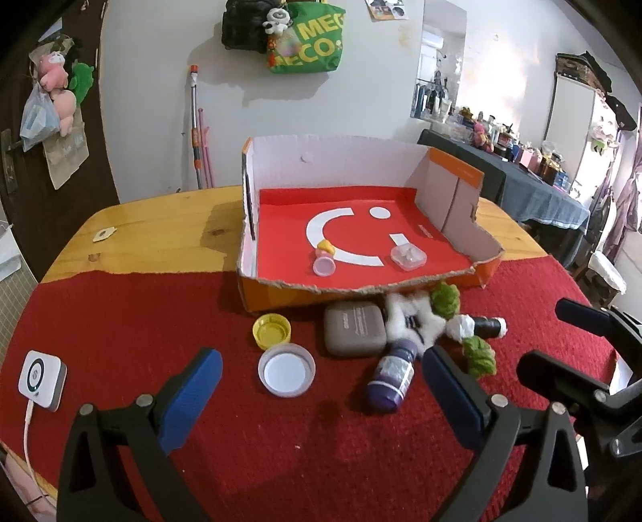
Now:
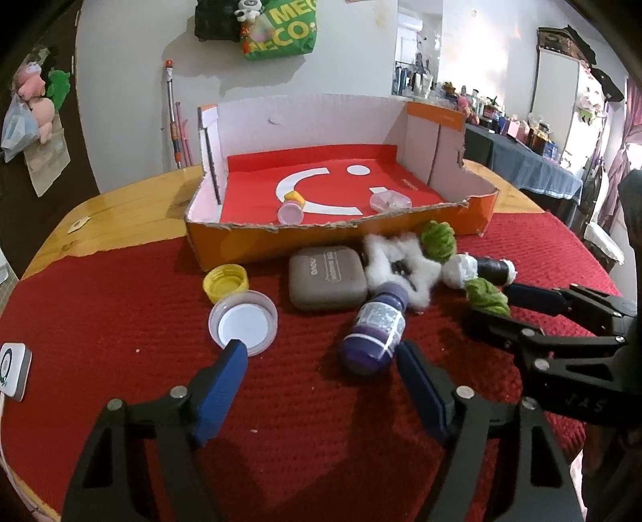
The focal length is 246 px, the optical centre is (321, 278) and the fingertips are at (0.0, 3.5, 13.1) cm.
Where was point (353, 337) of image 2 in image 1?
[375, 384]
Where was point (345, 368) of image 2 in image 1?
[368, 404]
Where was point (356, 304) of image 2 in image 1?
[377, 352]
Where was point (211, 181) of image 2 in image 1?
[248, 220]
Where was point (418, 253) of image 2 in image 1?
[428, 310]
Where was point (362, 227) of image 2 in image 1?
[387, 291]
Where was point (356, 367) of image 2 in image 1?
[377, 405]
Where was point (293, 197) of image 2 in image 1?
[325, 248]
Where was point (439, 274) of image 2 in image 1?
[443, 330]
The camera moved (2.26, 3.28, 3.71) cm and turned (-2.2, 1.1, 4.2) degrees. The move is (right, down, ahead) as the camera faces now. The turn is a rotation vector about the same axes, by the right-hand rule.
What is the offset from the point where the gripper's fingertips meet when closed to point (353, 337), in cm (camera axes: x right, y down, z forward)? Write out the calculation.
In image 1: (375, 384)
Lens distortion: too large to triangulate
Depth ≈ 11.5 cm
Right of the camera = (x − centre x) × depth / focal length = (353 − 321) × 11.5 / 246 = 1.5 cm
Down from the camera = (y − centre y) × depth / focal length = (337 − 278) × 11.5 / 246 = 2.8 cm
From the fingertips = (right, down, depth) − fingertips = (1.5, 2.8, 11.5) − (0.0, 3.5, 13.1) = (1.5, -0.7, -1.6) cm
Between the fingers? maybe
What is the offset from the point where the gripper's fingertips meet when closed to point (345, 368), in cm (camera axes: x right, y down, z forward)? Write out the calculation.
In image 1: (368, 404)
Lens distortion: too large to triangulate
Depth ≈ 11.8 cm
Right of the camera ≈ 1.2 cm
Down from the camera ≈ 4.5 cm
From the fingertips = (right, down, depth) − fingertips = (1.2, 4.5, 11.8) − (0.0, 3.5, 13.1) = (1.2, 1.0, -1.3) cm
Between the fingers? yes
